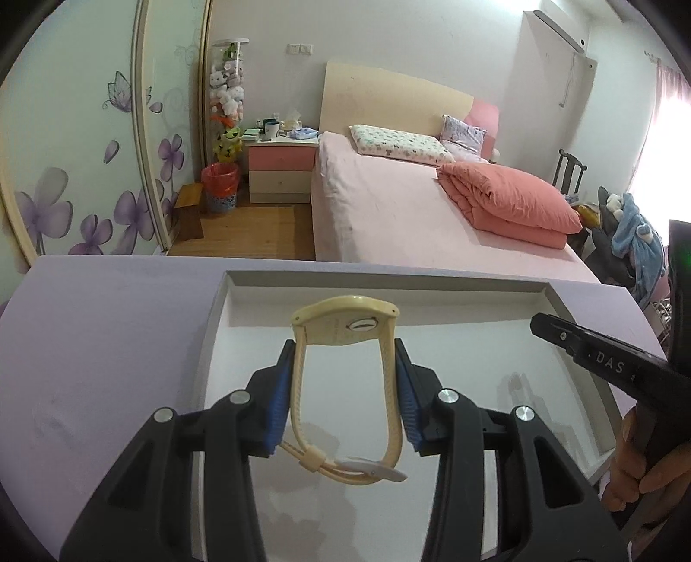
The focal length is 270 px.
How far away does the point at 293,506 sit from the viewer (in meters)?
0.11

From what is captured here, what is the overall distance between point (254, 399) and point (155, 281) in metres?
0.20

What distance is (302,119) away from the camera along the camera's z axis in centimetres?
168.9

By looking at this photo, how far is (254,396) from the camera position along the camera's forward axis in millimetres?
75

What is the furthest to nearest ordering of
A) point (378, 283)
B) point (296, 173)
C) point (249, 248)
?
1. point (296, 173)
2. point (249, 248)
3. point (378, 283)

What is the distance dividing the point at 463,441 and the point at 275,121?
195.1 cm

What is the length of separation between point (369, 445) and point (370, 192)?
3.573 ft

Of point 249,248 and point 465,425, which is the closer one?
point 465,425

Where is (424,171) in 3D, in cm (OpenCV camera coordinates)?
(48.3, -66.4, 145.2)

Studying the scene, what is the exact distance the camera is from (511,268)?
2.911 feet

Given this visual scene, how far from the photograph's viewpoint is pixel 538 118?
1.72m

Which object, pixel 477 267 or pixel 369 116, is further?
pixel 369 116

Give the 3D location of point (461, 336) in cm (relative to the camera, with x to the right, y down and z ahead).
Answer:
(10.2, 4.7, 21.4)

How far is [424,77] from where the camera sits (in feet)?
4.99

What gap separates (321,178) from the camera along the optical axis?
131.8 cm

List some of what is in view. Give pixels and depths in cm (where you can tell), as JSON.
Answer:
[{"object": "cream wristwatch", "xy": [343, 329], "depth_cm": 11.5}, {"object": "white tray", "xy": [391, 295]}, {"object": "flowered wardrobe", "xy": [78, 173]}, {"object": "pink bed", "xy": [410, 208], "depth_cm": 106.4}, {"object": "bedside cabinet", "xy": [281, 169], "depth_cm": 162.3}, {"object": "lilac tabletop", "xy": [108, 346]}]

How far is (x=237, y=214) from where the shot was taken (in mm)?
1631

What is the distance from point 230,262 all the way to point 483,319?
25.0 cm
